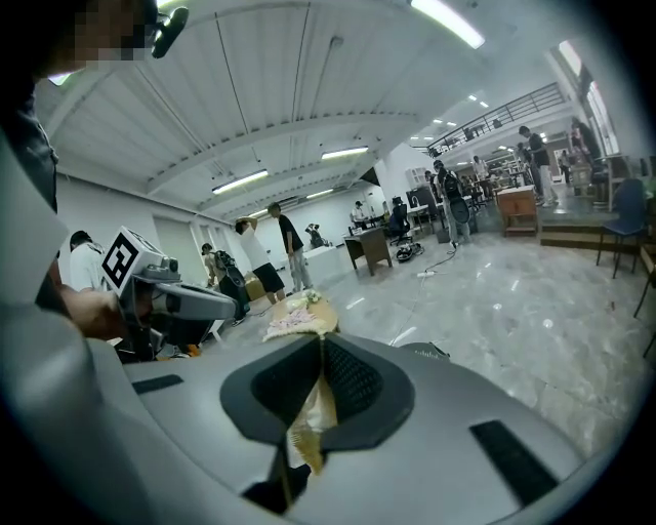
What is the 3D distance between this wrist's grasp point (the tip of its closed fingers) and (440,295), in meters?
1.843

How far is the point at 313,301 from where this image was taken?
139.4cm

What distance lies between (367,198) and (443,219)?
2.549m

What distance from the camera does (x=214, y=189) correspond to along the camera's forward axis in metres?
2.569

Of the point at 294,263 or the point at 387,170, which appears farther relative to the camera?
the point at 387,170

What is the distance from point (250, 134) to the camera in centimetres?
190.0

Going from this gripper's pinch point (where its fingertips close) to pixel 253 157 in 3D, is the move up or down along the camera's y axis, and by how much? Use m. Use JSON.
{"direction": "up", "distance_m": 2.063}

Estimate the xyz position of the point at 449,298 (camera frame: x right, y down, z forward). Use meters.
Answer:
(1.269, 0.416, 1.296)

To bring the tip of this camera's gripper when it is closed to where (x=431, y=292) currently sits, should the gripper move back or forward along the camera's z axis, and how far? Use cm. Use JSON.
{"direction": "forward", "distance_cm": 142.9}

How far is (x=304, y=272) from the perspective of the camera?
298.4 cm

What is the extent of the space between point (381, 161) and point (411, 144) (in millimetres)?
1268

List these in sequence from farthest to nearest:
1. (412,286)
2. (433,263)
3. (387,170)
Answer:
(387,170) > (433,263) > (412,286)

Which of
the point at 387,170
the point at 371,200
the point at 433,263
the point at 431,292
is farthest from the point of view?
the point at 371,200

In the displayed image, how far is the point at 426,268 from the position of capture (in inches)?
82.71

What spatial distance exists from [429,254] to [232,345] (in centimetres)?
363.0

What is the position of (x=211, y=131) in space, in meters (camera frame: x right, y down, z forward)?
(-1.566, -1.759, 1.510)

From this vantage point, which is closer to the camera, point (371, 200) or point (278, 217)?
point (278, 217)

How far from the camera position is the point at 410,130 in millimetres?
3031

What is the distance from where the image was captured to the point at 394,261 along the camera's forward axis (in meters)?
2.914

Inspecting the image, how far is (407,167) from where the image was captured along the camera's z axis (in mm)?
4245

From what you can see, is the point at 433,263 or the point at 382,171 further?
the point at 382,171

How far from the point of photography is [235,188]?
11.649 feet

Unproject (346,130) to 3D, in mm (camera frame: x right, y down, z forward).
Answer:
(486, -2707, 2743)

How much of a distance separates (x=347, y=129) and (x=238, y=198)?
342.2 cm

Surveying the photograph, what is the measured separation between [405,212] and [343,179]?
228.2 centimetres

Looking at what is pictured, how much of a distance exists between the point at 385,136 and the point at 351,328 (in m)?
4.457

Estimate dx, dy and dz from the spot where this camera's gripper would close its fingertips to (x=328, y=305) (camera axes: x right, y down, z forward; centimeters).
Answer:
(4.3, 34.1, 115.6)
